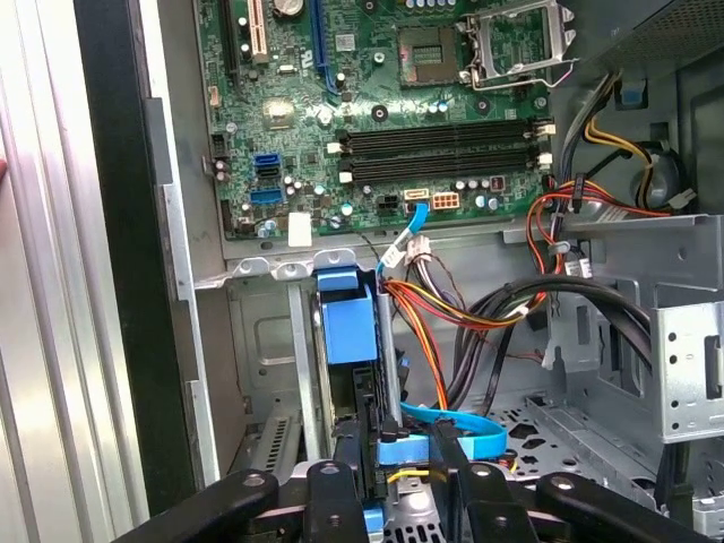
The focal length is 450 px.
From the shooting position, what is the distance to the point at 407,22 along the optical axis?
0.326m

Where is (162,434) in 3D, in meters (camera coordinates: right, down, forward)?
(-0.078, 0.061, 0.173)

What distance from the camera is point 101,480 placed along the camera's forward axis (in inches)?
13.80

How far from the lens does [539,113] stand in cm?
33.5

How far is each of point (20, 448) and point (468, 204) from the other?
396mm

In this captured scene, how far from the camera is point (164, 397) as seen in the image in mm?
172

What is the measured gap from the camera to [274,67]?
12.70 inches

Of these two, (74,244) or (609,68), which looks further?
(74,244)

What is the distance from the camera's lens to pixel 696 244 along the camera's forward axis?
0.213 metres

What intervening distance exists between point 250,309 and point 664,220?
27.5 cm

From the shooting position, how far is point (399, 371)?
0.336 m

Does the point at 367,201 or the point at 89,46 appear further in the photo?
the point at 367,201

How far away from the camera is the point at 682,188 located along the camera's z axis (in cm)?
34.8

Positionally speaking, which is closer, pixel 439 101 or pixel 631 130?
pixel 439 101

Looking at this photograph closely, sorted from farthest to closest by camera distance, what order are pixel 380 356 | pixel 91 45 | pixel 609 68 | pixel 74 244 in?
1. pixel 74 244
2. pixel 609 68
3. pixel 380 356
4. pixel 91 45

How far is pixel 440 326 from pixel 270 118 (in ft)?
0.661

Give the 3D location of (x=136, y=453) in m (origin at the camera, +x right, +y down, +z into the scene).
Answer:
(-0.179, 0.139, 0.351)

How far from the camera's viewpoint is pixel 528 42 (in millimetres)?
329

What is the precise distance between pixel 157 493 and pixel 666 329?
225mm

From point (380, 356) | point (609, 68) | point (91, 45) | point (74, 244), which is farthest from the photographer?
point (74, 244)

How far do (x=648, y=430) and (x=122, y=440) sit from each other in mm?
371

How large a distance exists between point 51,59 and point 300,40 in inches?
7.25

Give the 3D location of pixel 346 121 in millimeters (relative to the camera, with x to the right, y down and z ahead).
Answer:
(-11, -114, 327)
